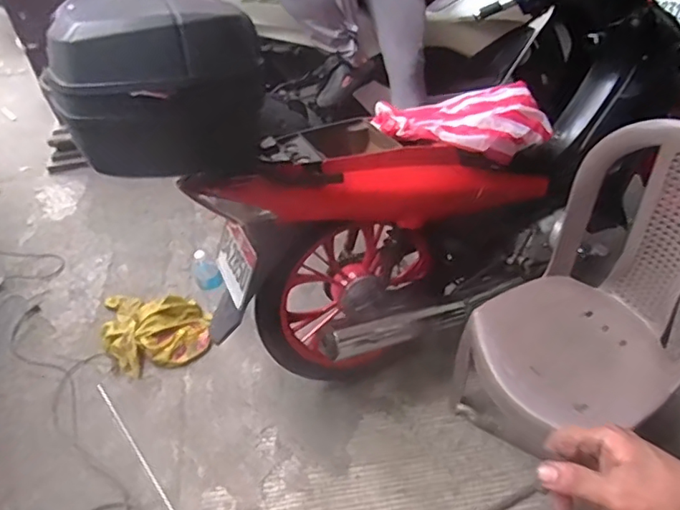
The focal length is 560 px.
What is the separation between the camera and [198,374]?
69.92 inches

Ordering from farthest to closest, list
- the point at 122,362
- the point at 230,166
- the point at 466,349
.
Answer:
the point at 122,362, the point at 466,349, the point at 230,166

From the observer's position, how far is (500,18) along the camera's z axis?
2.049m

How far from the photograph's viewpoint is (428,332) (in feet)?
4.996

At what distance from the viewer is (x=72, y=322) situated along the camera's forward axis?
195.1cm

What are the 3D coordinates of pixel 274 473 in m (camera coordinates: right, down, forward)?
(-0.165, 0.574, 1.526)

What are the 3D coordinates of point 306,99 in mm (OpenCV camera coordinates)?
(-125, -603, 2139)

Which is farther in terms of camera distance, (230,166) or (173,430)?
(173,430)

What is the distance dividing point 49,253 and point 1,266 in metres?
0.152

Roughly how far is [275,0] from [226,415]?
1.320 m

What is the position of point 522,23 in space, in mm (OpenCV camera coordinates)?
(695, -878, 2006)

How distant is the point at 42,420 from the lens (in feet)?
5.601

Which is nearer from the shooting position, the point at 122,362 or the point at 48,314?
the point at 122,362

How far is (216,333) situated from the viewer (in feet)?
4.596

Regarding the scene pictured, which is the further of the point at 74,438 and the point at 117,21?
the point at 74,438

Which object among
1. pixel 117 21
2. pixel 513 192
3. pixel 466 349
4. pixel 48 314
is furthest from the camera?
pixel 48 314

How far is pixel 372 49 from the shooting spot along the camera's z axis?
1.965 m

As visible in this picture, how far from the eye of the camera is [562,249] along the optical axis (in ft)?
4.350

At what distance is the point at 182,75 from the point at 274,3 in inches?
44.20

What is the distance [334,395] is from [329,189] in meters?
0.705

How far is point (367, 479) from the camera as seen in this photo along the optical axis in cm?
149.2

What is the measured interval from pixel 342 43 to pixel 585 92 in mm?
831

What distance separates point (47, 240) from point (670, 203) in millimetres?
2140
